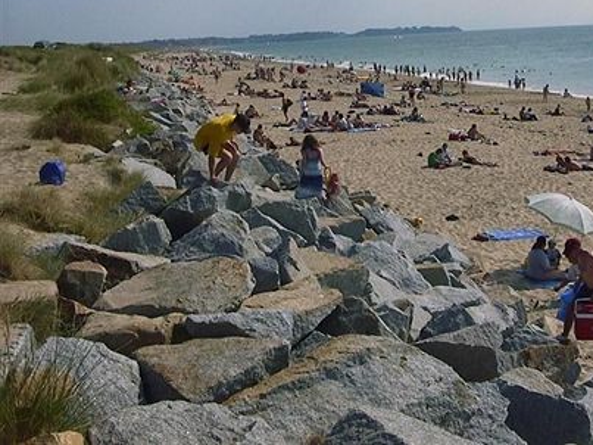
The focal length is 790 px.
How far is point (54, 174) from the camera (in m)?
8.766
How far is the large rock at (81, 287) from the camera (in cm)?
468.8
